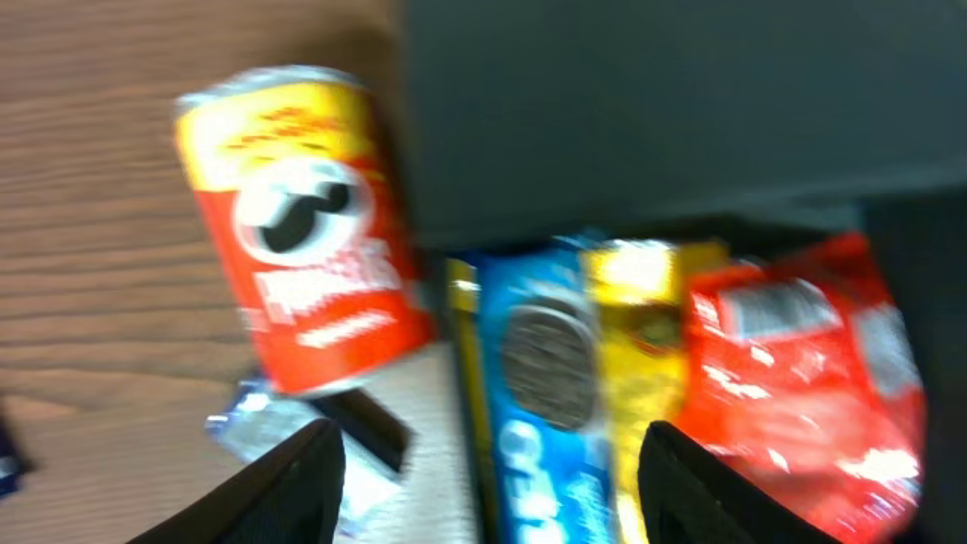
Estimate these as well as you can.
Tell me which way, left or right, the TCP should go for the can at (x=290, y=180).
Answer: left
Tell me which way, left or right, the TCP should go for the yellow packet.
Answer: right
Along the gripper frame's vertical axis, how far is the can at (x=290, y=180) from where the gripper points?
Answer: up: 3.1 cm
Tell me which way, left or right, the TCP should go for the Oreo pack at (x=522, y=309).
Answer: right
